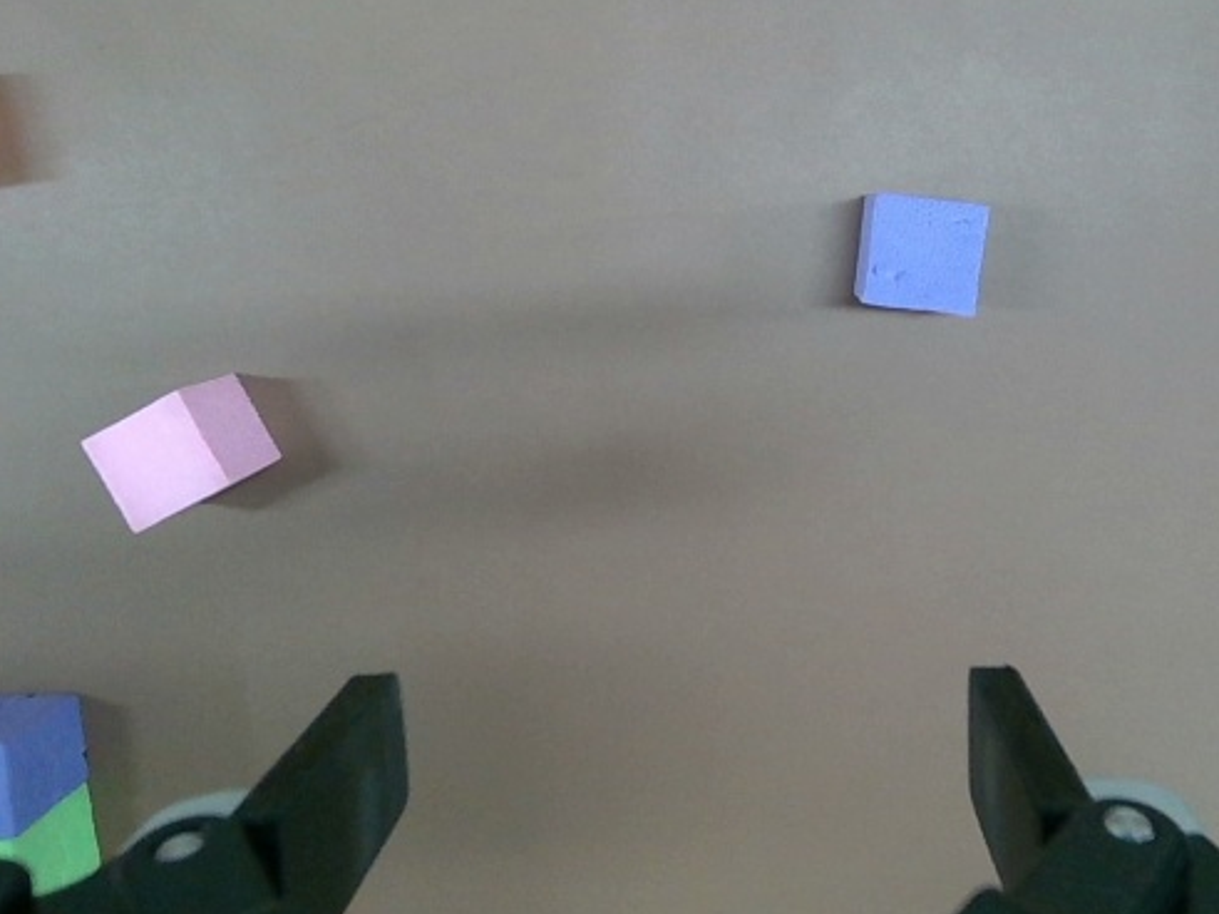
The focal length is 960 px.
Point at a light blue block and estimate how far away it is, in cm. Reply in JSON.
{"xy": [922, 252], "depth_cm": 50.2}
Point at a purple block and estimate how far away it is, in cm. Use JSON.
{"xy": [16, 743], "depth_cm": 55.1}
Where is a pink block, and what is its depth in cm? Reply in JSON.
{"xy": [197, 440], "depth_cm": 52.1}
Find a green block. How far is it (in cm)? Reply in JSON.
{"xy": [60, 850], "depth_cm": 58.5}
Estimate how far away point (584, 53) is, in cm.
55.3
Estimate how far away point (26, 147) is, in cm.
56.4
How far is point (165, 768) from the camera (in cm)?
61.2
